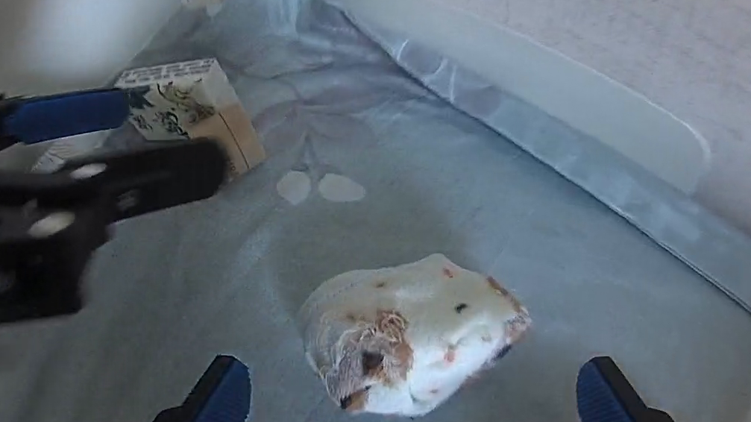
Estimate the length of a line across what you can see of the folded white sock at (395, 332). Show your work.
Actual span ≈ 6.1 cm
Edges: (325, 388), (474, 271)
Apparent span = √((474 − 325)² + (388 − 271)²) = 189 px
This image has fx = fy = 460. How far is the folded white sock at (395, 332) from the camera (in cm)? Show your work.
Distance = focal length × actual span ÷ apparent span = 460 × 6.1 ÷ 189 = 14.8 cm
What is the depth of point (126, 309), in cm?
17.2
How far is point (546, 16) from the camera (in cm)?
17.8
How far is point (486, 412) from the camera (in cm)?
14.9
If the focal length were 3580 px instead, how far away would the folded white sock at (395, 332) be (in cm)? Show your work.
Distance = focal length × actual span ÷ apparent span = 3580 × 6.1 ÷ 189 = 115.5 cm
